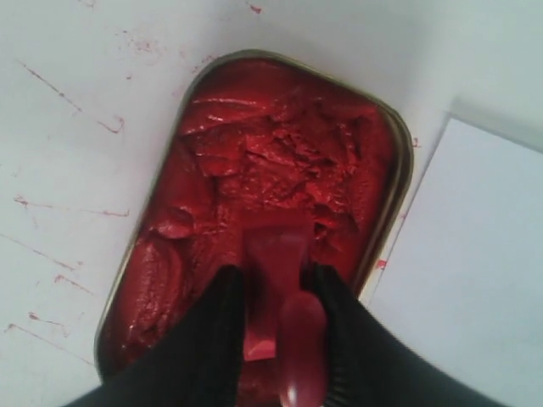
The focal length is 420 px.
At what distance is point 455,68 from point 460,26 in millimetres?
16

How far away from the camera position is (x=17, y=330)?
0.165 metres

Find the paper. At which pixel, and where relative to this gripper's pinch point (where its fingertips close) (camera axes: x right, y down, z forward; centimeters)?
(474, 263), offset (8.8, 0.3, 6.6)

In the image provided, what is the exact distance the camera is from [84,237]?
163 millimetres

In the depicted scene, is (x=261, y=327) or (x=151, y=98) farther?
(x=151, y=98)

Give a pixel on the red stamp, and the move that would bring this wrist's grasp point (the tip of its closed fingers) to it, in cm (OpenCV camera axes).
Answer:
[277, 287], offset (0.0, -0.7, -2.0)

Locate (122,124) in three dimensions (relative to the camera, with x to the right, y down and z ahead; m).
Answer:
(-0.056, -0.023, 0.159)

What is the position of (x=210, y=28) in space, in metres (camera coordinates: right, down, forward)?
(-0.022, -0.059, 0.159)

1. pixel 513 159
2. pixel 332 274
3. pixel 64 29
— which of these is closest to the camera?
pixel 332 274

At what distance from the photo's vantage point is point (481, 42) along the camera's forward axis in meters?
0.172

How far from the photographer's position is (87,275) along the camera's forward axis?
165 millimetres

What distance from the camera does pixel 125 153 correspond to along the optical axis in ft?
0.527

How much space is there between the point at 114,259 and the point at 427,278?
0.432ft

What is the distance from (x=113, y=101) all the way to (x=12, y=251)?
0.069 metres

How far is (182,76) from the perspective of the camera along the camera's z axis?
16.0cm

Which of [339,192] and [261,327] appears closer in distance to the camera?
[261,327]

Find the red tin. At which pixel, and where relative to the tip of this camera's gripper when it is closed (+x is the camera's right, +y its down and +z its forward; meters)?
(398, 136), offset (0.051, -0.051, 0.052)

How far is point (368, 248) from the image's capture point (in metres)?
0.176

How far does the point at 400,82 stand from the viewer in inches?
6.70

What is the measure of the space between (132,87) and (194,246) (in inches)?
2.54
